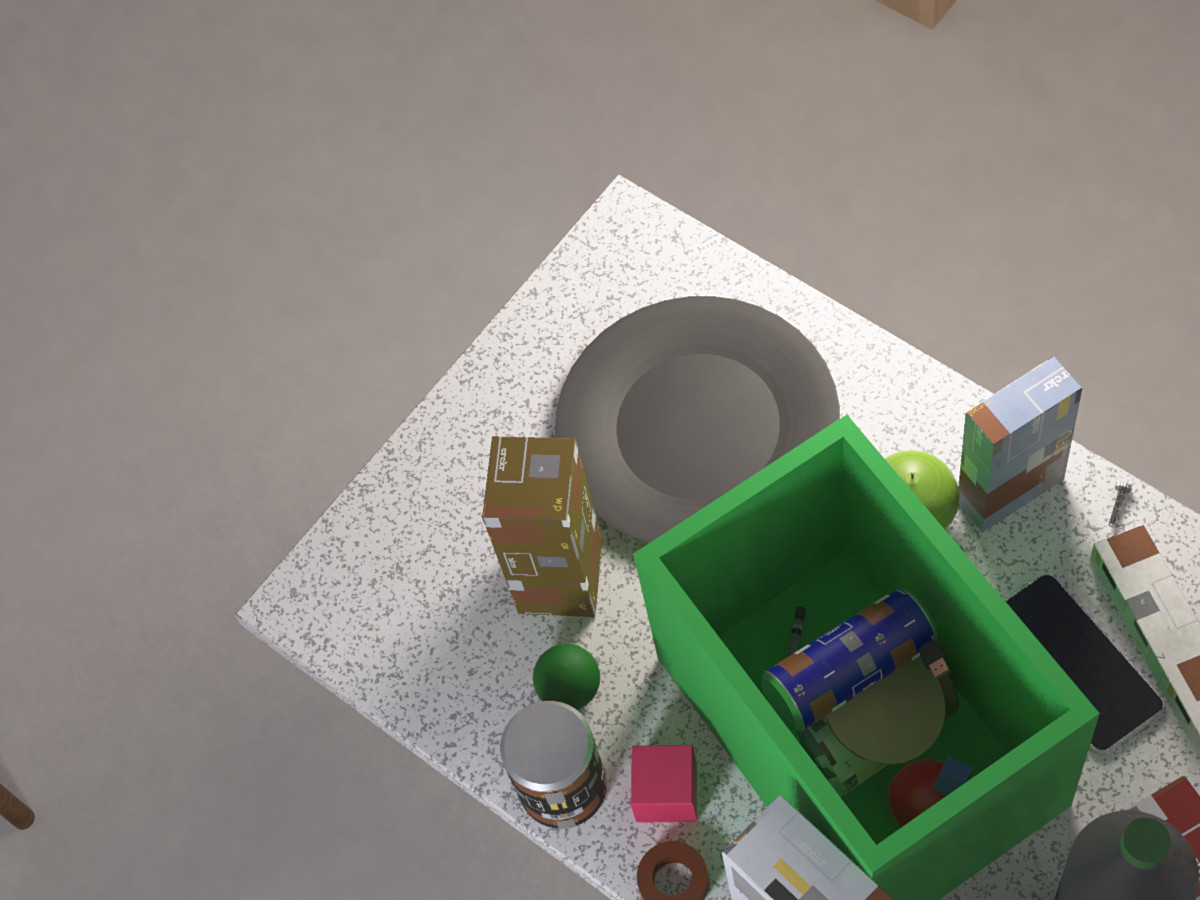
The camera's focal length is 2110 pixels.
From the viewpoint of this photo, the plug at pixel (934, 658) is 1.60 m away.
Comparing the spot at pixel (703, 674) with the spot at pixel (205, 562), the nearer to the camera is the spot at pixel (703, 674).
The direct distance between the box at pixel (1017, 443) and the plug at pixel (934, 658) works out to 0.20 m.
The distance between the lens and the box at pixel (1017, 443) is 1.69 m.
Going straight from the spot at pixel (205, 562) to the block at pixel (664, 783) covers 1.20 m.
